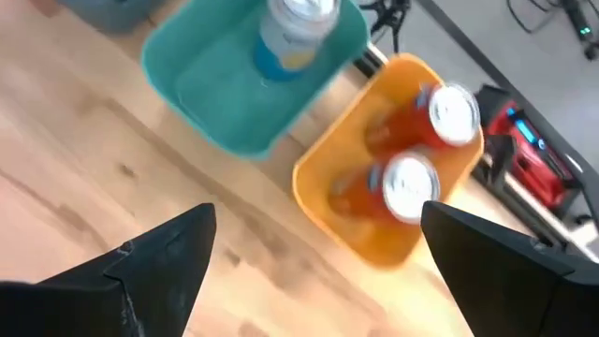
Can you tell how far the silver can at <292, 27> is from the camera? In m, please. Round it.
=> approximately 0.26 m
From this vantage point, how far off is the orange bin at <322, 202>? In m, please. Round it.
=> approximately 0.36 m
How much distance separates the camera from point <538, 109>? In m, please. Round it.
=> approximately 1.57 m
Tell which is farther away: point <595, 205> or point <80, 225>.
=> point <595, 205>
